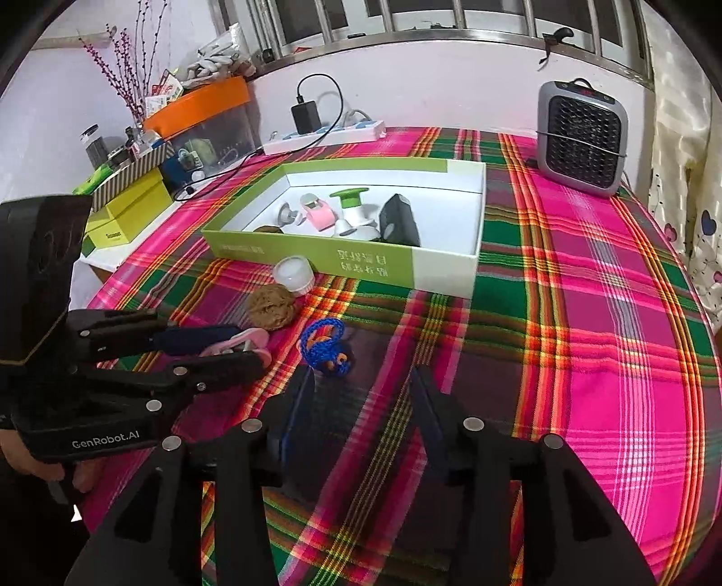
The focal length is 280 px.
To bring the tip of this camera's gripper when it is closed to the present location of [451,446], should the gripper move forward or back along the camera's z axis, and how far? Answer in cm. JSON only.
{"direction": "back", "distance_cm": 6.1}

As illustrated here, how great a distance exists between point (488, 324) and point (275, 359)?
12.9cm

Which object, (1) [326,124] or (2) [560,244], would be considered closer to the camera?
(2) [560,244]

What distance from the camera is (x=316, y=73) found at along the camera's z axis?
453mm

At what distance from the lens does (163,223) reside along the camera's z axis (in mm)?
398

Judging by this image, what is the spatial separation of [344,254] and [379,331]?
0.056m

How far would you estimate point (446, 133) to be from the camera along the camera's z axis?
16.93 inches

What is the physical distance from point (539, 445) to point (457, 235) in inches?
6.98

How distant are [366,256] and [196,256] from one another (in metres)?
0.215

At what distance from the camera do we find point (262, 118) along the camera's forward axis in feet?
1.893

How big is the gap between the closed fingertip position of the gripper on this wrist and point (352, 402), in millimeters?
17

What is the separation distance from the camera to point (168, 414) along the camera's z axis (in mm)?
87

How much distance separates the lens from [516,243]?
0.634 ft

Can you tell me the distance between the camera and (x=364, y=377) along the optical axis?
0.472 ft

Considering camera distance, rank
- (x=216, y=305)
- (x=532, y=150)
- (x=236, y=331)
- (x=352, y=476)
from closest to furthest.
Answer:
(x=352, y=476), (x=236, y=331), (x=216, y=305), (x=532, y=150)

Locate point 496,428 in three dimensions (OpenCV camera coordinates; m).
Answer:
(0.065, 0.060, 0.111)

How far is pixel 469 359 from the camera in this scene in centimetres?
13.9

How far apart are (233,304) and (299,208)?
0.455 ft

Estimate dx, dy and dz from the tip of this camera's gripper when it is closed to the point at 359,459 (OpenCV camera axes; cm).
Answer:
(-0.1, 3.7, -1.5)

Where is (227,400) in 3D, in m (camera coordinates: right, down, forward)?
(-0.079, 0.059, 0.146)

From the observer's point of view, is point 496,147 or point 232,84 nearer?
point 496,147

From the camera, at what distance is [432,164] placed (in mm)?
244

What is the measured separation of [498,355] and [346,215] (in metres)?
0.158

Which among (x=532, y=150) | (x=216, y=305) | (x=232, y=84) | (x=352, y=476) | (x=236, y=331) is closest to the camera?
(x=352, y=476)

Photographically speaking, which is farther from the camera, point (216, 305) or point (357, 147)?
point (357, 147)

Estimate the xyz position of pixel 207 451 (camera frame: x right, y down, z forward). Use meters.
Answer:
(-0.046, 0.045, 0.066)

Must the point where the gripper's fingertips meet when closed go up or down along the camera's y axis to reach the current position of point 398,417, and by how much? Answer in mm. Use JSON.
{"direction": "down", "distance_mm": 20}
